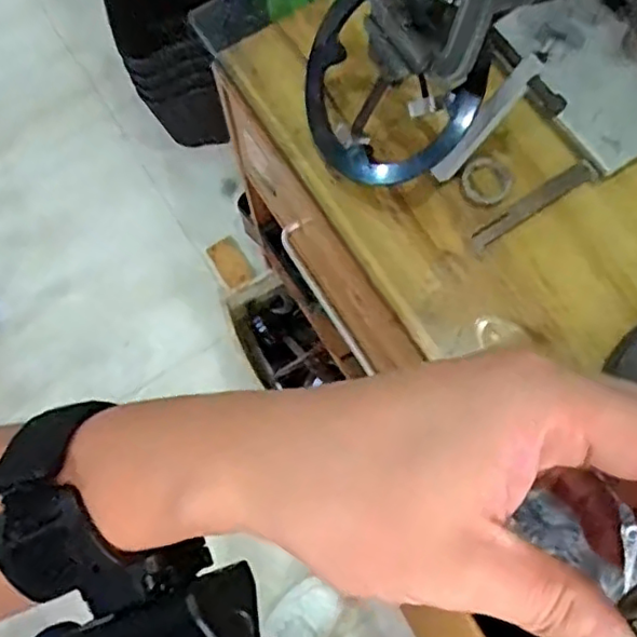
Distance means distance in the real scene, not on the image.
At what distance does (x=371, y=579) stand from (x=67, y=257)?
144.5cm

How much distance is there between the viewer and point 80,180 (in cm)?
162.5

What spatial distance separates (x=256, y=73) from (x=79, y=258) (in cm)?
95.0

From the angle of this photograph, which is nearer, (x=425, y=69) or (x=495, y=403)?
(x=495, y=403)

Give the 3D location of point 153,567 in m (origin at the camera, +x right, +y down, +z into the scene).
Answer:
(-0.054, 0.082, 0.224)

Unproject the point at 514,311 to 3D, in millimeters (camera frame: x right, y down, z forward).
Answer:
(170, -6, 590)

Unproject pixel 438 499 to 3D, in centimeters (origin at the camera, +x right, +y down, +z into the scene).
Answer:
(3.1, 4.7, 17.5)

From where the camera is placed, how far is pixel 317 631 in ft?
3.883

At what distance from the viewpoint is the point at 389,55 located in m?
0.540

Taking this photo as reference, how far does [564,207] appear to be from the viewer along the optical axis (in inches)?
24.15

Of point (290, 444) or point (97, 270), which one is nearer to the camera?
point (290, 444)

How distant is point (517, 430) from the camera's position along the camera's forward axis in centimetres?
17.1

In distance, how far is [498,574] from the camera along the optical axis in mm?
180

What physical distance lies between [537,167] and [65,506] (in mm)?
533

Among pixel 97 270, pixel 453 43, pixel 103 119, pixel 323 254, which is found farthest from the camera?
pixel 103 119

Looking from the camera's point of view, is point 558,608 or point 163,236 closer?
point 558,608

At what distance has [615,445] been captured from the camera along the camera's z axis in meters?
0.171

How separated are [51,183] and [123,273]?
32.4 cm

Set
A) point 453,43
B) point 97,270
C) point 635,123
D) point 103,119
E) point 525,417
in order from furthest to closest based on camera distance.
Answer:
point 103,119 → point 97,270 → point 635,123 → point 453,43 → point 525,417

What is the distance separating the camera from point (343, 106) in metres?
0.654

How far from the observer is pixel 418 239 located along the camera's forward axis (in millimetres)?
608

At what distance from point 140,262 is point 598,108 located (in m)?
1.105

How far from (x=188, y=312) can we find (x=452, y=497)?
136.6 cm
